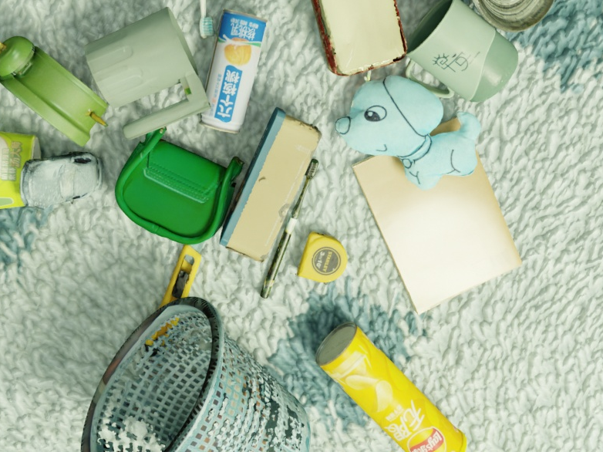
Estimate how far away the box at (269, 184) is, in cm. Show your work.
Endpoints: (299, 120), (241, 254)
Physical size ≈ 16.9 cm
Apparent size = √((299 − 241)² + (254 − 120)²) = 146 px
Focal length ≈ 710 px
Depth = focal length × physical size / apparent size = 710 × 16.9 / 146 = 82.2 cm
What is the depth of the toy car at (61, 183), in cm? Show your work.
Endpoints: (19, 189), (102, 173)
Physical size ≈ 9.5 cm
Apparent size = √((102 − 19)² + (189 − 173)²) = 85 px
Depth = focal length × physical size / apparent size = 710 × 9.5 / 85 = 79.4 cm
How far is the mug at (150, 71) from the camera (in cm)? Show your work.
Endpoints: (125, 26), (167, 126)
Physical size ≈ 12.0 cm
Apparent size = √((167 − 125)² + (126 − 26)²) = 108 px
Depth = focal length × physical size / apparent size = 710 × 12.0 / 108 = 78.9 cm
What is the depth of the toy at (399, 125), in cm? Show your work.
Endpoints: (354, 96), (475, 168)
Physical size ≈ 16.6 cm
Apparent size = √((475 − 354)² + (168 − 96)²) = 141 px
Depth = focal length × physical size / apparent size = 710 × 16.6 / 141 = 83.6 cm
